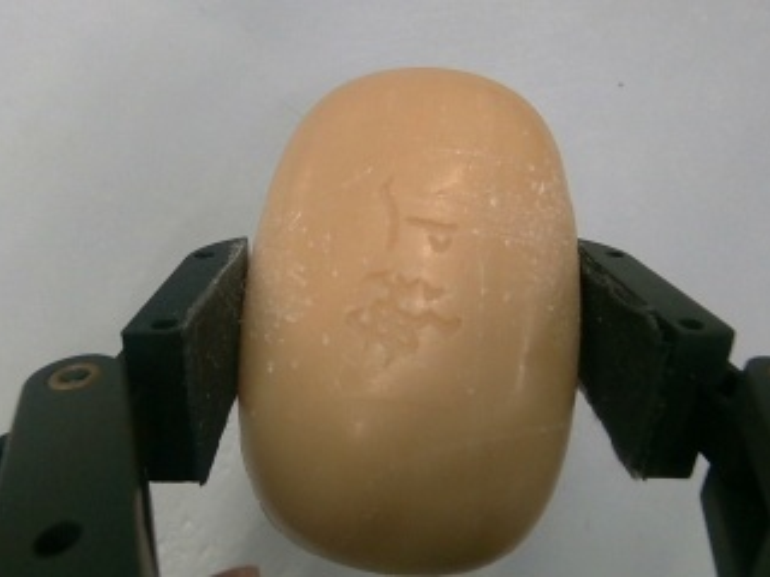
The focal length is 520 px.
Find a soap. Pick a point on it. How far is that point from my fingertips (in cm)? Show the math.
Where the fingertips would meet: at (393, 266), depth ≈ 10.8 cm
Soap: at (410, 337), depth ≈ 7.4 cm
Ahead = object depth − fingertip depth = 7.4 − 10.8 = -3.4 cm
Right of the fingertips ≈ 0.1 cm
Down from the fingertips ≈ 1.2 cm
Distance = √(ahead² + right² + down²) = √((-3.4)² + 0.1² + 1.2²) = 3.6 cm
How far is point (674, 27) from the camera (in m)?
0.177
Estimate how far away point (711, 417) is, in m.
0.072
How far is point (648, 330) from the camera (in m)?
0.074
